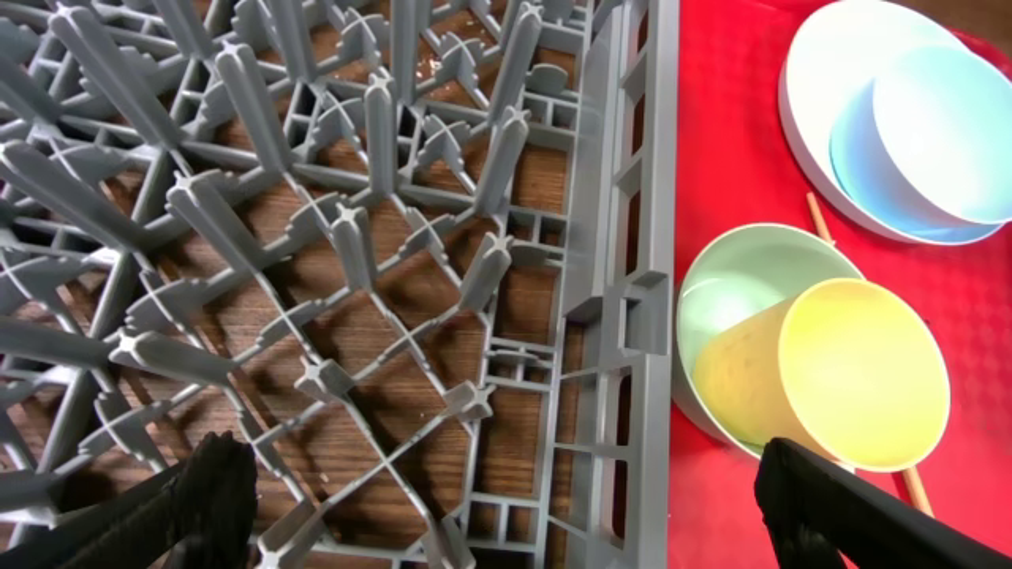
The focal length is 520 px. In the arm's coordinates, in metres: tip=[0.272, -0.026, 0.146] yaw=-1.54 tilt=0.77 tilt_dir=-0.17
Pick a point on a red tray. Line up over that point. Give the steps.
Red tray: at (743, 184)
Where the gripper would land: (440, 450)
Gap right in the picture: about 0.183 m
Gap up in the picture: about 0.160 m
Picture right, in the arm's axes = (cos(yaw), sin(yaw)) = (cos(-1.54), sin(-1.54)) = (0.031, -1.000)
Picture up, in the arm's axes = (-sin(yaw), cos(yaw)) = (1.000, 0.031)
Move = gap right * picture right + gap up * picture up = 0.183 * (0.031, -1.000) + 0.160 * (1.000, 0.031) = (0.166, -0.178) m
Target = tip + move = (0.272, -0.026) + (0.166, -0.178) = (0.438, -0.204) m
Length of the move = sqrt(0.166^2 + (-0.178)^2) = 0.243 m
Lined up before the move (within 0.02 m)? 0.243 >= 0.02, so no
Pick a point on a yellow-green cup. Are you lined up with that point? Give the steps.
Yellow-green cup: at (824, 376)
Where the gripper would land: (440, 450)
Gap right in the picture: about 0.165 m
Gap up in the picture: about 0.033 m
Picture right, in the arm's axes = (cos(yaw), sin(yaw)) = (cos(-1.54), sin(-1.54)) = (0.031, -1.000)
Picture up, in the arm's axes = (-sin(yaw), cos(yaw)) = (1.000, 0.031)
Move = gap right * picture right + gap up * picture up = 0.165 * (0.031, -1.000) + 0.033 * (1.000, 0.031) = (0.038, -0.164) m
Target = tip + move = (0.272, -0.026) + (0.038, -0.164) = (0.310, -0.190) m
Length of the move = sqrt(0.038^2 + (-0.164)^2) = 0.168 m
Lined up (within 0.02 m)? 0.168 >= 0.02, so no
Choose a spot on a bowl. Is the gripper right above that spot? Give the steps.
Bowl: at (922, 131)
Where the gripper would land: (440, 450)
Gap right in the picture: about 0.327 m
Gap up in the picture: about 0.214 m
Picture right, in the arm's axes = (cos(yaw), sin(yaw)) = (cos(-1.54), sin(-1.54)) = (0.031, -1.000)
Picture up, in the arm's axes = (-sin(yaw), cos(yaw)) = (1.000, 0.031)
Move = gap right * picture right + gap up * picture up = 0.327 * (0.031, -1.000) + 0.214 * (1.000, 0.031) = (0.224, -0.320) m
Target = tip + move = (0.272, -0.026) + (0.224, -0.320) = (0.496, -0.346) m
Length of the move = sqrt(0.224^2 + (-0.320)^2) = 0.391 m
Lined up (within 0.02 m)? 0.391 >= 0.02, so no
